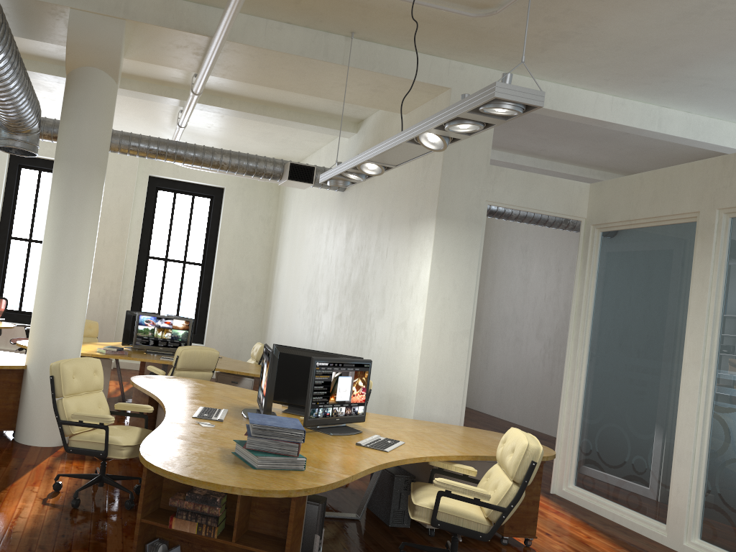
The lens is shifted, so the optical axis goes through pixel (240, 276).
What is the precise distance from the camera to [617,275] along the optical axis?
6.58 metres

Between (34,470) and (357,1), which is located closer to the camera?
(34,470)

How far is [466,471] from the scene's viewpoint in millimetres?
4479

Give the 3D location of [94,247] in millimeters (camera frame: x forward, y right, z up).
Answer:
(6417, -1471, 286)

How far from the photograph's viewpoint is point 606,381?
21.4 ft

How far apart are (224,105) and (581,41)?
4.55 meters

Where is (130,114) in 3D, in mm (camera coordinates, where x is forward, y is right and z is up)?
(10464, -1809, 2649)

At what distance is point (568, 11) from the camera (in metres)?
5.44

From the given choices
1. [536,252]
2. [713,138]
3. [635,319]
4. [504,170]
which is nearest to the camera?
[635,319]

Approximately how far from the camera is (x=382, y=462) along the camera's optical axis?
397cm

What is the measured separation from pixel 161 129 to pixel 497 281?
301 inches

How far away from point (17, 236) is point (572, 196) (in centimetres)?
1544

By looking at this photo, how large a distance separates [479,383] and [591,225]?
729cm

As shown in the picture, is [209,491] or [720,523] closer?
[209,491]

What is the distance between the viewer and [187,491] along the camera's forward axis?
3.39m

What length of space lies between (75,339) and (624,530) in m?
5.43

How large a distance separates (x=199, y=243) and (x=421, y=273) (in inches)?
588

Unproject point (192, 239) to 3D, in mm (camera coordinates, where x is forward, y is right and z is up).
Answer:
(21217, -1611, 1208)

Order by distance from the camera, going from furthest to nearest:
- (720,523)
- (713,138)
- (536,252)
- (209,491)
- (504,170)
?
1. (536,252)
2. (713,138)
3. (504,170)
4. (720,523)
5. (209,491)

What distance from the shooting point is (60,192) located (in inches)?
245

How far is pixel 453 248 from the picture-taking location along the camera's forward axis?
263 inches

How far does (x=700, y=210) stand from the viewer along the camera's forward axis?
18.5 ft
